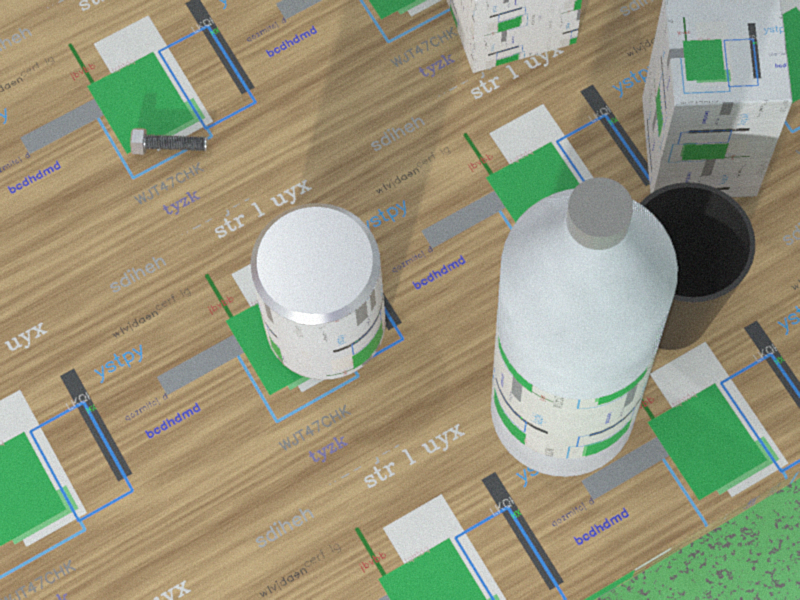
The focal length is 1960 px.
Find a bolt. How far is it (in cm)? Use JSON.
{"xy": [165, 142], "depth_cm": 124.9}
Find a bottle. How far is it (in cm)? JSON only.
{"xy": [578, 326], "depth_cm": 95.1}
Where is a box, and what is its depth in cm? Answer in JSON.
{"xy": [716, 93], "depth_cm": 111.3}
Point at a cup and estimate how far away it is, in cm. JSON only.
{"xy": [701, 255], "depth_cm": 118.2}
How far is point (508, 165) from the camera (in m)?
1.251
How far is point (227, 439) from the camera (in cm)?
119.2
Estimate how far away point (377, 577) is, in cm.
116.0
